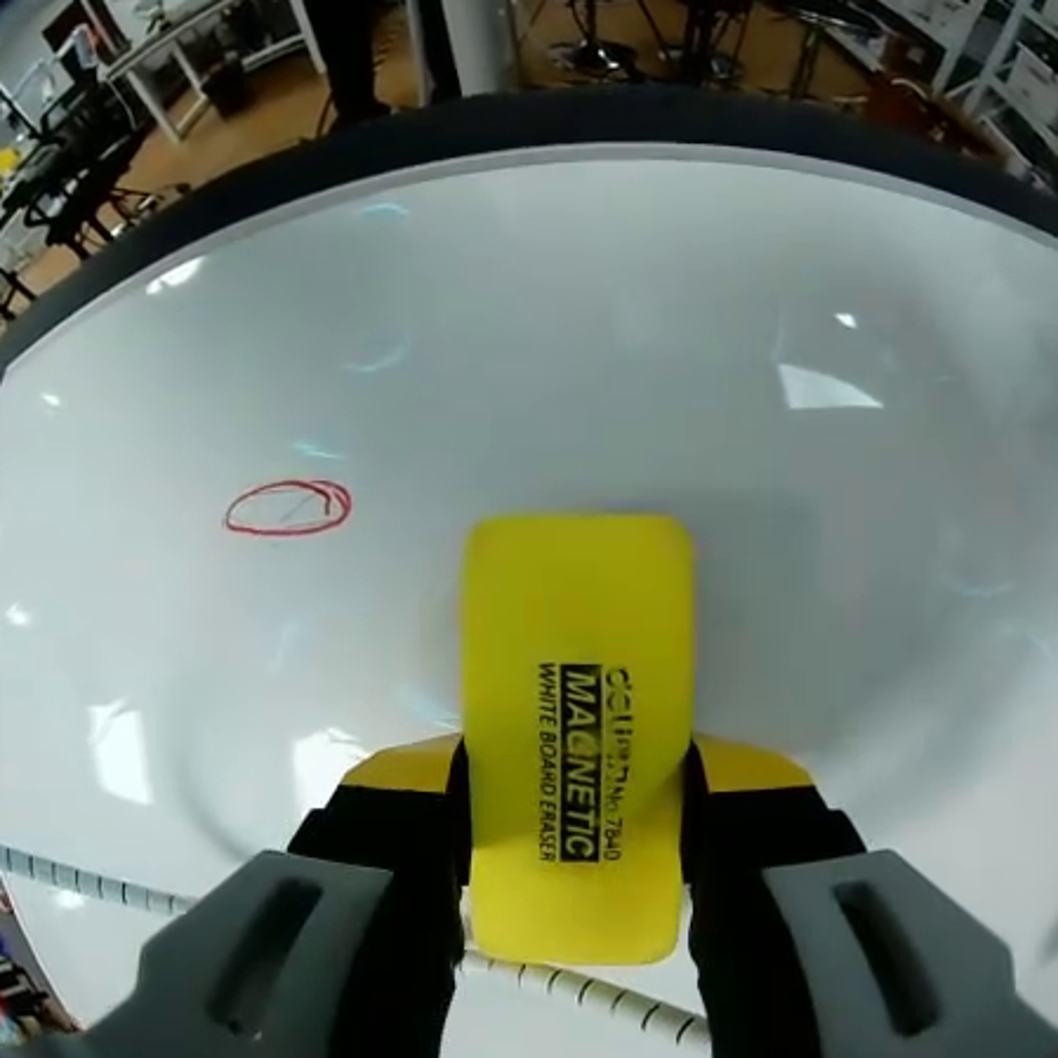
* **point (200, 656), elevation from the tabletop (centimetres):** 0.0
